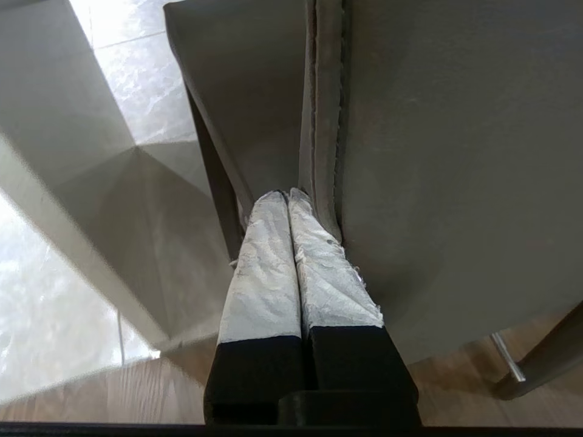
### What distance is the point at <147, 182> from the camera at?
Approximately 1.085 metres

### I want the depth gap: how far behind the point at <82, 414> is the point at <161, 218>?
Approximately 0.297 metres

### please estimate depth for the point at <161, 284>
Approximately 0.892 metres

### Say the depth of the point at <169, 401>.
Approximately 0.737 metres

